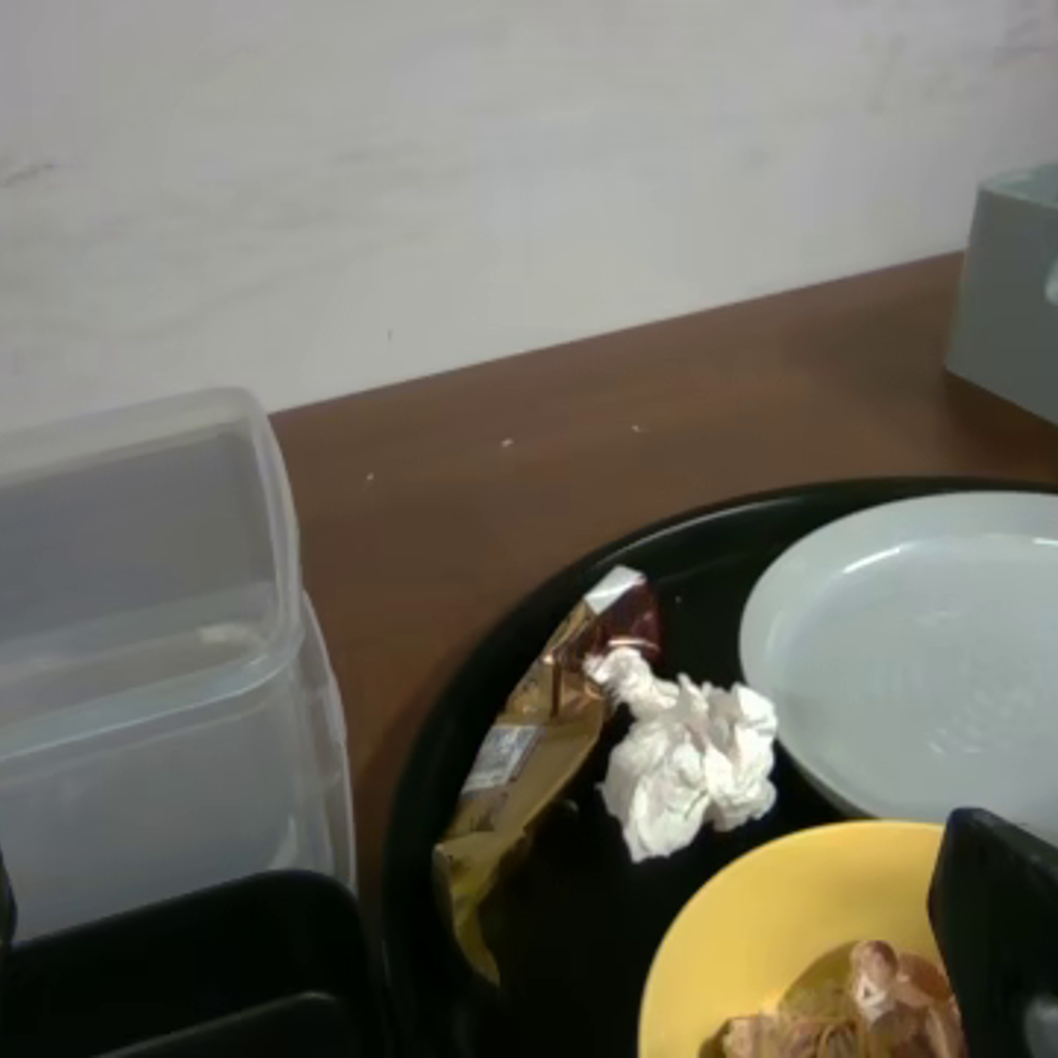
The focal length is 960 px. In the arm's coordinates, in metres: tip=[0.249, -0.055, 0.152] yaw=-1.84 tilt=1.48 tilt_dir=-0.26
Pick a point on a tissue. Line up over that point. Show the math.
Tissue: at (692, 756)
Spot straight below the gripper: below the image
Error right in the image ~ 0.048 m
Error up in the image ~ 0.136 m
Image right, in the arm's axes = (cos(yaw), sin(yaw)) = (cos(-1.84), sin(-1.84)) = (-0.266, -0.964)
Image up, in the arm's axes = (-sin(yaw), cos(yaw)) = (0.964, -0.266)
Move = error right * image right + error up * image up = 0.048 * (-0.266, -0.964) + 0.136 * (0.964, -0.266) = (0.118, -0.082) m
New position = tip + move = (0.249, -0.055) + (0.118, -0.082) = (0.367, -0.137) m
Length of the move = sqrt(0.118**2 + (-0.082)**2) = 0.144 m
Lined up before the move (within 0.02 m)? 0.144 >= 0.02, so no
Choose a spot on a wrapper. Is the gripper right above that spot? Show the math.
Wrapper: at (536, 747)
Spot straight below the gripper: below the image
Error right in the image ~ 0.003 m
Error up in the image ~ 0.158 m
Image right, in the arm's axes = (cos(yaw), sin(yaw)) = (cos(-1.84), sin(-1.84)) = (-0.266, -0.964)
Image up, in the arm's axes = (-sin(yaw), cos(yaw)) = (0.964, -0.266)
Move = error right * image right + error up * image up = 0.003 * (-0.266, -0.964) + 0.158 * (0.964, -0.266) = (0.152, -0.045) m
New position = tip + move = (0.249, -0.055) + (0.152, -0.045) = (0.401, -0.100) m
Length of the move = sqrt(0.152**2 + (-0.045)**2) = 0.159 m
Lined up (within 0.02 m)? 0.159 >= 0.02, so no
